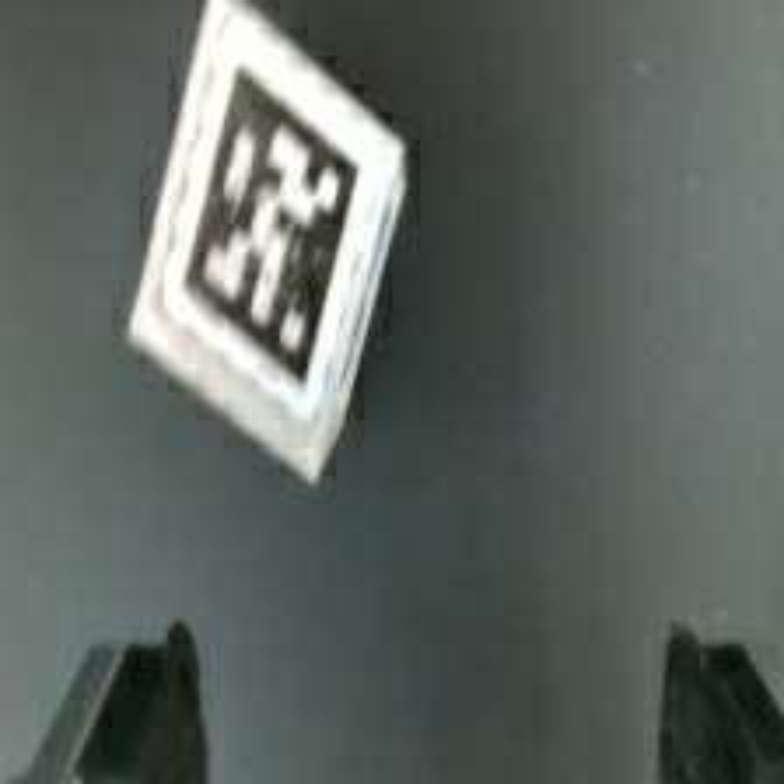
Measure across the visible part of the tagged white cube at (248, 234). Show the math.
Physical size ≈ 3.2 cm
Edge pixels: (160, 214), (381, 266)
Size in the image = √((381 − 160)² + (266 − 214)²) = 227 px
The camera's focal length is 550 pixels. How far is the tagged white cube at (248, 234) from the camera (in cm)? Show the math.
Distance = focal length × physical size ÷ size in the image = 550 × 3.2 ÷ 227 = 7.8 cm
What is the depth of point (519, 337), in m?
0.110
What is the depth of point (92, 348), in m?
0.112
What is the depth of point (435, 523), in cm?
11.2
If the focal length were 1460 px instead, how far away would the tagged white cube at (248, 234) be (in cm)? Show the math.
Distance = focal length × physical size ÷ size in the image = 1460 × 3.2 ÷ 227 = 20.6 cm
